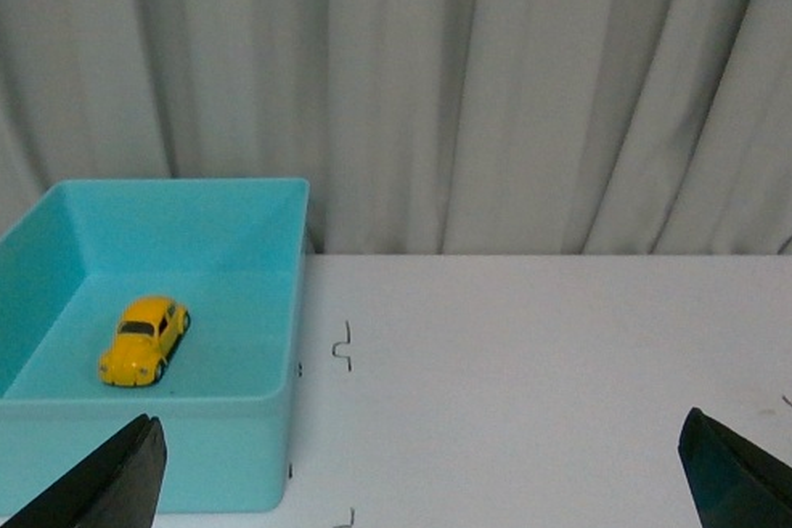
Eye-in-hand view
What distance along the pointing axis separates the jaws from the toy at pixel (153,324)?
(A) 33.2 cm
(B) 4.3 cm
(C) 8.5 cm
(D) 16.8 cm
A

You're trying to reach the toy at pixel (153,324). Move left or right?
(A) left
(B) right
A

